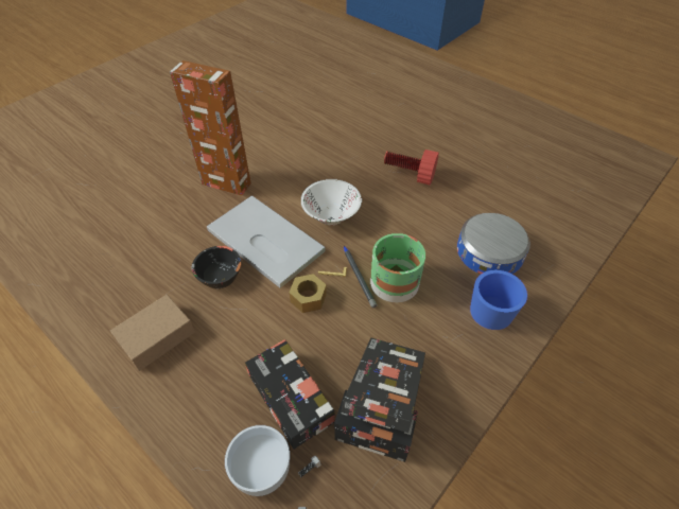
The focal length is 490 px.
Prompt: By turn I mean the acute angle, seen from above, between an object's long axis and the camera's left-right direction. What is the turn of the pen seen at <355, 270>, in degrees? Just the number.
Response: 69

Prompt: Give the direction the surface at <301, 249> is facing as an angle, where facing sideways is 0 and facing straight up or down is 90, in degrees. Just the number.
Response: 90

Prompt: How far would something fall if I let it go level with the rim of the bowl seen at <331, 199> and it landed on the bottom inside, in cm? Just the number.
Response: 3

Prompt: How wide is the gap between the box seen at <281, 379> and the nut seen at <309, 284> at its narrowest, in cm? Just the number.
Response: 5

